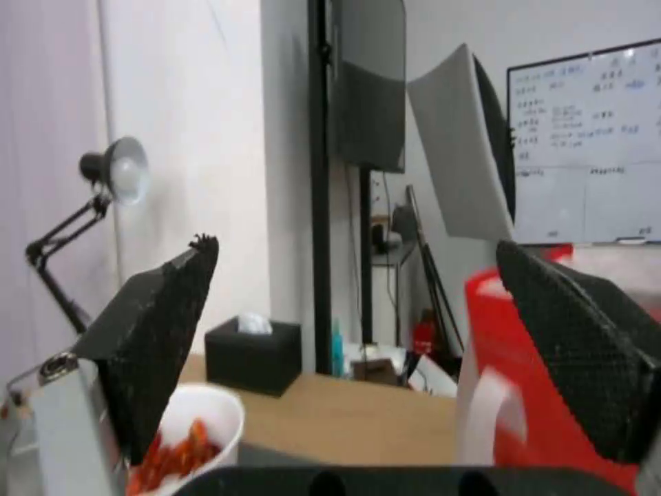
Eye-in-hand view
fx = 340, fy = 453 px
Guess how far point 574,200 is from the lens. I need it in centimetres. About 231.9 cm
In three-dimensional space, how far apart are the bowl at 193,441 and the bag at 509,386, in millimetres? About 496 mm
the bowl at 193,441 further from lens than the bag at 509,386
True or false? True
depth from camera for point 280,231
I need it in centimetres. About 91.5 cm
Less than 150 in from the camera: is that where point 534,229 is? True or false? True
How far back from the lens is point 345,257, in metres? About 1.442 m
